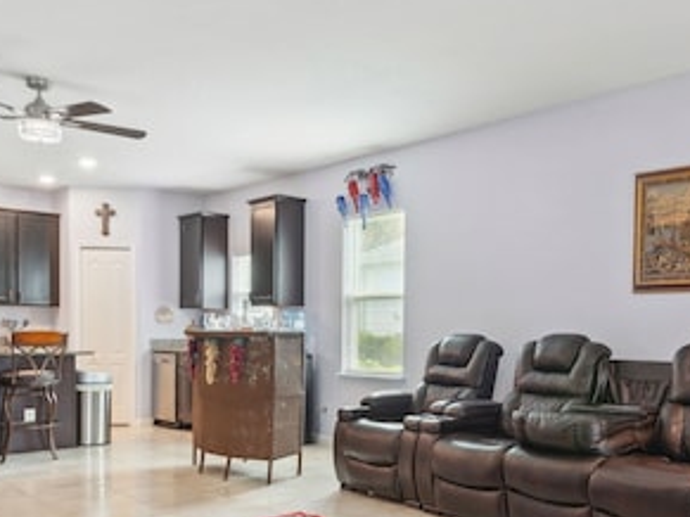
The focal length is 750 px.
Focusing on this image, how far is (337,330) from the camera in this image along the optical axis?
724cm

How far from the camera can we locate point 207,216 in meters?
9.00

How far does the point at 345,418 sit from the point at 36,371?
3102mm

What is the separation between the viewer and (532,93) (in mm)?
4947

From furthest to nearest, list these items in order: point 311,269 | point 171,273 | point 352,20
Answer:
1. point 171,273
2. point 311,269
3. point 352,20

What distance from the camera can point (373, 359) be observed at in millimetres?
6880

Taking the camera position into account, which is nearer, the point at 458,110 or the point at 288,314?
the point at 458,110

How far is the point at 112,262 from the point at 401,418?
17.1ft

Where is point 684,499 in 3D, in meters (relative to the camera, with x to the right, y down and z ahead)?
(1.47, 1.04, 2.99)

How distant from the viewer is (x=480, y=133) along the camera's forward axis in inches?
229

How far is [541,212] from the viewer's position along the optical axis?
5.23 metres

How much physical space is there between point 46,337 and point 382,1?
178 inches

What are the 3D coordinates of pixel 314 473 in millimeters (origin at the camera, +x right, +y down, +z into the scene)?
(-226, 1671, 5861)

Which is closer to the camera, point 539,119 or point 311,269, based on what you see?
point 539,119

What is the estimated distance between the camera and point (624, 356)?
454 cm

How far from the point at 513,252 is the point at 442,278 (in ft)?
2.61

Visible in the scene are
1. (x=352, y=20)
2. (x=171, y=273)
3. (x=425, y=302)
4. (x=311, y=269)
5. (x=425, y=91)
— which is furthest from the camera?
(x=171, y=273)

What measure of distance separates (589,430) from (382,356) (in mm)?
3303

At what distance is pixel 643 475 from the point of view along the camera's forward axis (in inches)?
126

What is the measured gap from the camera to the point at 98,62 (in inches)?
197

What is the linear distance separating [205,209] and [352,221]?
115 inches

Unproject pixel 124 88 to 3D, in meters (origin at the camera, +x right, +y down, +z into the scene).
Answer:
(-1.39, -1.08, 5.49)

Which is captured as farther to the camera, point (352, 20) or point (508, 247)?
point (508, 247)
